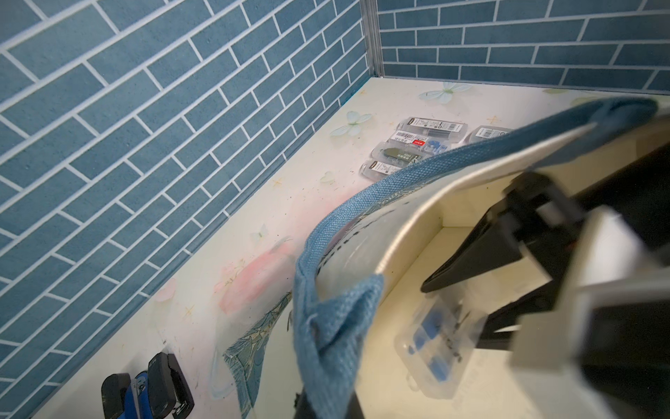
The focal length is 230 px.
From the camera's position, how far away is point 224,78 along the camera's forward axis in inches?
19.43

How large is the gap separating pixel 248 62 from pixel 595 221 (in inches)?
23.91

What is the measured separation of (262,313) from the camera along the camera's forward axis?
1.334ft

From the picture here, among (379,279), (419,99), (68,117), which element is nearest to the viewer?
(379,279)

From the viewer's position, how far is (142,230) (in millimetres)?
490

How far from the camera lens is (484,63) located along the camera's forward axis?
0.597m

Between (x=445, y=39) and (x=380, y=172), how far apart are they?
1.435 ft

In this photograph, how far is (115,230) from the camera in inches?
18.03

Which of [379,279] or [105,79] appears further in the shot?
[105,79]

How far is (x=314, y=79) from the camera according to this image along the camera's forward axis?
2.136 ft

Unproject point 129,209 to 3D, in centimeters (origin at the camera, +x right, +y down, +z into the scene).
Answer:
(-38.9, -2.8, 46.1)

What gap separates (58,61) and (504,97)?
794mm

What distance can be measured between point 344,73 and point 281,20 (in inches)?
9.64

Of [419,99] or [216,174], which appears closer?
[216,174]

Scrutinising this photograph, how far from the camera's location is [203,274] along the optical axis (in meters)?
0.500

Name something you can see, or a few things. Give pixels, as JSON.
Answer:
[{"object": "blue strap", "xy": [326, 326]}]

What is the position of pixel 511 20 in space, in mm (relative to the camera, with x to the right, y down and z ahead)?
(403, -420, 514)

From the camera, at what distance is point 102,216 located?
43.6cm
